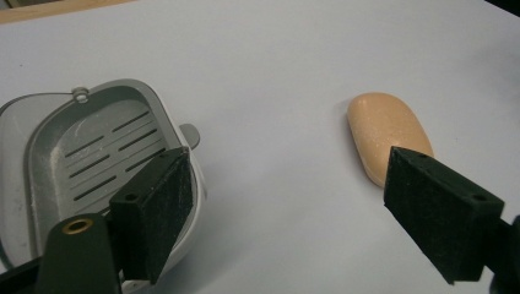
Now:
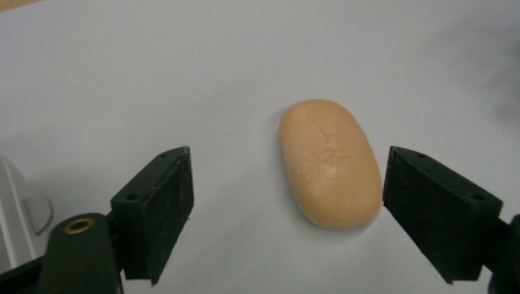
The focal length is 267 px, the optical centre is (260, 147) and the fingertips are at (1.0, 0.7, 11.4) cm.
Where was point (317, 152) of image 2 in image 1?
[383, 128]
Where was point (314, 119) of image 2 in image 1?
[379, 105]
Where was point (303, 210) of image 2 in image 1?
[371, 171]
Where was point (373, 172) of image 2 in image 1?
[428, 147]
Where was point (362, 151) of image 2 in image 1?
[419, 131]
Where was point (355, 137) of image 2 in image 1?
[412, 121]
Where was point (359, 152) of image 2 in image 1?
[417, 132]
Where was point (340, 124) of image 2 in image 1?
[399, 111]
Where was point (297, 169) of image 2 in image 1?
[367, 139]
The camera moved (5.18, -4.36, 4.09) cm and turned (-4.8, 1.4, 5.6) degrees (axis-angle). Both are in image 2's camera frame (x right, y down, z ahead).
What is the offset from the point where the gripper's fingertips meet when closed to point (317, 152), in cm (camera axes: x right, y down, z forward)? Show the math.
In image 1: (383, 128)
Lens distortion: small
Corrected for the turn = (383, 128) rotated by (4.8, -1.4, -5.6) degrees = (373, 94)
Shift in y = 94 - 152 = -58 px
Pixels from centre = 94 - 147 = -53 px
Depth = (focal length * move down - pixels from centre * move ahead) / shift = (267 * (-4.36) - (-53) * 4.09) / (-58) = (-1164.12 - (-216.77)) / (-58) = -947.35 / (-58) = 16.3 cm
Right of the camera = (x - centre x) * depth / focal length = (317 - 260) * 16.3 / 267 = 3.5 cm
Down from the camera = (y - centre y) * depth / focal length = (152 - 147) * 16.3 / 267 = 0.3 cm
Offset = (right, down, depth) - fingertips = (3.5, 0.3, 16.3) - (1.0, 0.7, 11.4) = (2.5, -0.4, 4.9) cm
Is that point where the fingertips would close? no
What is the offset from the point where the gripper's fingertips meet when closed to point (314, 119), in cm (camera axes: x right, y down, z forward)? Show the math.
In image 1: (379, 105)
Lens distortion: small
Corrected for the turn = (379, 105) rotated by (4.8, -1.4, -5.6) degrees = (368, 71)
Shift in x = 368 - 314 = 54 px
Pixels from centre = 368 - 260 = 108 px
Depth = (focal length * move right - pixels from centre * move ahead) / shift = (267 * 5.18 - 108 * 4.09) / 54 = (1383.06 - 441.72) / 54 = 941.34 / 54 = 17.4 cm
Right of the camera = (x - centre x) * depth / focal length = (314 - 260) * 17.4 / 267 = 3.5 cm
Down from the camera = (y - centre y) * depth / focal length = (119 - 147) * 17.4 / 267 = -1.8 cm
Offset = (right, down, depth) - fingertips = (3.5, -1.8, 17.4) - (1.0, 0.7, 11.4) = (2.5, -2.5, 6.0) cm
Is that point where the fingertips would close? no
